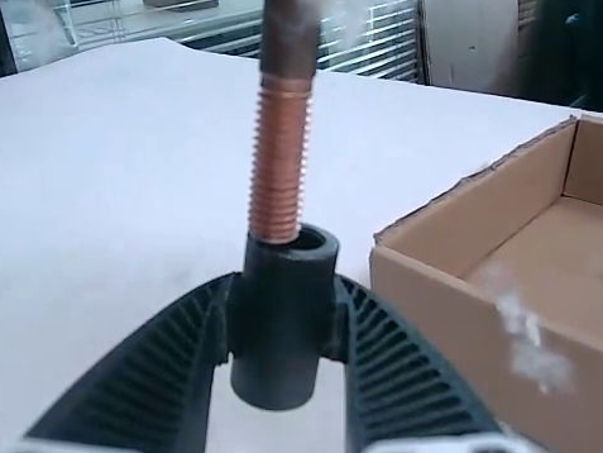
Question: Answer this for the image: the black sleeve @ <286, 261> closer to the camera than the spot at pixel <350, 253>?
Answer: Yep

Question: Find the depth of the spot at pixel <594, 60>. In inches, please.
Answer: About 24.9 in

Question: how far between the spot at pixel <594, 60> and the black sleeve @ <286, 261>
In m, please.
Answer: About 0.651 m

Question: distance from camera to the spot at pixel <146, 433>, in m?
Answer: About 0.082 m

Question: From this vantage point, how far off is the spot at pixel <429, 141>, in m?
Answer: About 0.367 m

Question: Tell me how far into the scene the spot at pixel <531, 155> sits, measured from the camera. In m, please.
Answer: About 0.256 m

